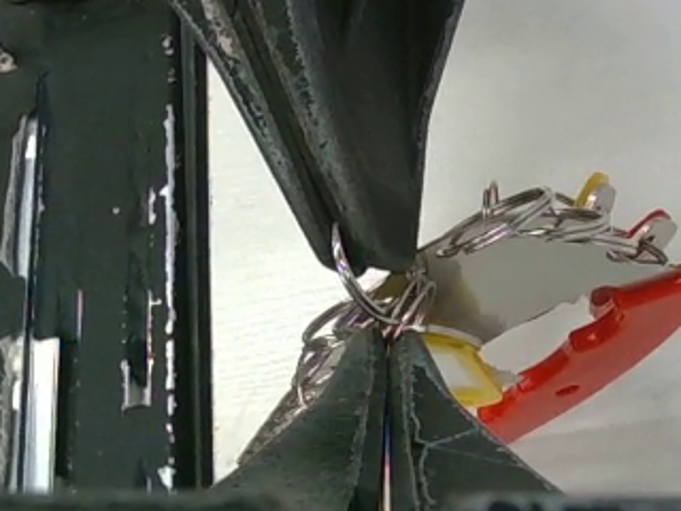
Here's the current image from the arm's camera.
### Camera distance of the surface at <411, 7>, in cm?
14.9

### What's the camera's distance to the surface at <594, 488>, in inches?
9.9

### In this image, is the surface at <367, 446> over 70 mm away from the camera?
Yep.

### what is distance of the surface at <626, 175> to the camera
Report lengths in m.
0.280

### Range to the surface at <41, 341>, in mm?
326

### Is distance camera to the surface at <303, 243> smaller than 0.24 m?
Nope.

